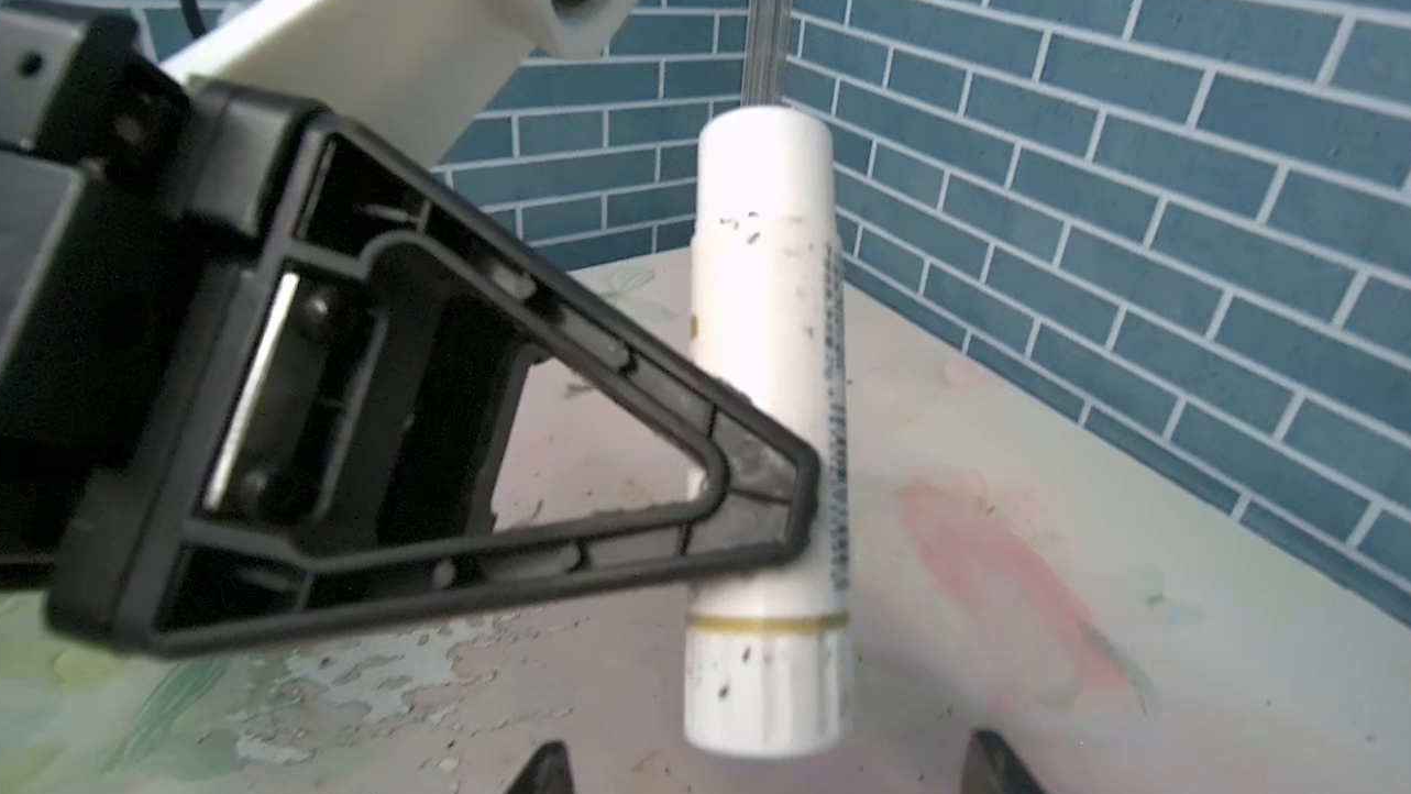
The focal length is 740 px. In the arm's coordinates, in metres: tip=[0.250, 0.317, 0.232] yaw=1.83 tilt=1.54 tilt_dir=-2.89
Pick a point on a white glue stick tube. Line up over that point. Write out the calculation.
White glue stick tube: at (765, 694)
Where the gripper would land: (748, 787)
Gap right in the image: about 0.001 m
Gap up in the image: about 0.008 m
Image right, in the arm's axes = (cos(yaw), sin(yaw)) = (cos(1.83), sin(1.83)) = (-0.256, 0.967)
Image up, in the arm's axes = (-sin(yaw), cos(yaw)) = (-0.967, -0.256)
Move = gap right * image right + gap up * image up = 0.001 * (-0.256, 0.967) + 0.008 * (-0.967, -0.256) = (-0.008, -0.001) m
New position = tip + move = (0.250, 0.317) + (-0.008, -0.001) = (0.242, 0.316) m
Length of the move = sqrt((-0.008)^2 + (-0.001)^2) = 0.008 m
Lined up to begin with (within 0.02 m)? 0.008 < 0.02, so yes
